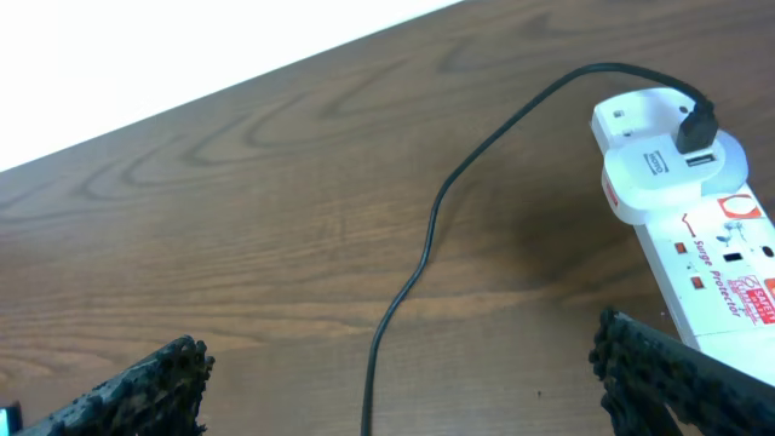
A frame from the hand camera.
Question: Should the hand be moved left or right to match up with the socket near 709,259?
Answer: right

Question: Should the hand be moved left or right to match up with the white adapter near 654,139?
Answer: right

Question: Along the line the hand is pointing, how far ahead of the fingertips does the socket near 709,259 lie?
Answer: 12.8 centimetres

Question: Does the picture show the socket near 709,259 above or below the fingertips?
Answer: above

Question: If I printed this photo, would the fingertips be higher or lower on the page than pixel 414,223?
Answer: lower

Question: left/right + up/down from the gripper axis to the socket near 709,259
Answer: 19.1 centimetres to the right, 4.7 centimetres down

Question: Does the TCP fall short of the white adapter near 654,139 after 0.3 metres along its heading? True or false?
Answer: false

